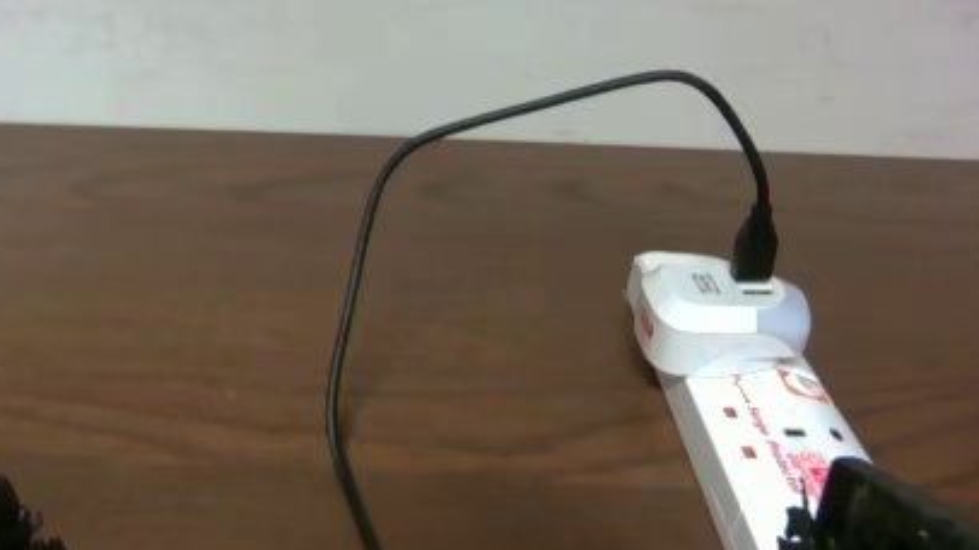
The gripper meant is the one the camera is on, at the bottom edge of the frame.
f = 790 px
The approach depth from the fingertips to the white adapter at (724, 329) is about 8.5 inches.
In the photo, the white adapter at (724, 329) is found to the right of the gripper.
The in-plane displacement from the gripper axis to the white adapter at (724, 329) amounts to 5.3 inches to the right and 3.7 inches down.
